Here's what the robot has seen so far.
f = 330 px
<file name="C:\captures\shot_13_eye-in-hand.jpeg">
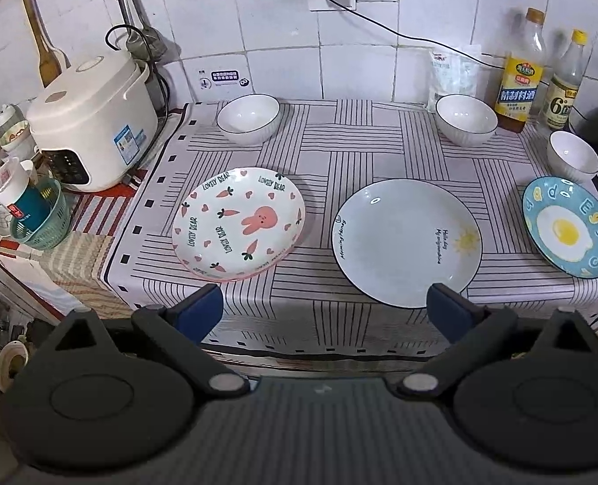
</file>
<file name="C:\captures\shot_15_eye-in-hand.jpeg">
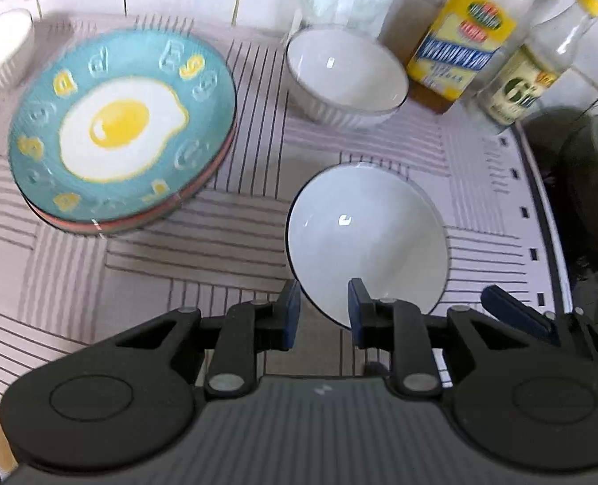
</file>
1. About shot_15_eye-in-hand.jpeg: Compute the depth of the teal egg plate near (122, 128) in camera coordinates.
Roughly 24.0 cm.
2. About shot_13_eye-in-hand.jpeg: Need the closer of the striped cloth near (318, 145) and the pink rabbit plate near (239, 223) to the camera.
the pink rabbit plate
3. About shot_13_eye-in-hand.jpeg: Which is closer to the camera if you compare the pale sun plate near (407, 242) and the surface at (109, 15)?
Looks like the pale sun plate near (407, 242).
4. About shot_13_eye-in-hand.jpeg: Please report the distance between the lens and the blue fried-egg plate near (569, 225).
Looks like 40.4 cm.
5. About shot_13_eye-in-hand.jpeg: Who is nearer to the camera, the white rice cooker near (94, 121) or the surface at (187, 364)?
That would be the surface at (187, 364).
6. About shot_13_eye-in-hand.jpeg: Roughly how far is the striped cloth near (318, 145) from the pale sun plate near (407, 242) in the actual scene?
Around 25.0 cm.
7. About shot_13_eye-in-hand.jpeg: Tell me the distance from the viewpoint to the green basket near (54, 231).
Its depth is about 50.6 cm.
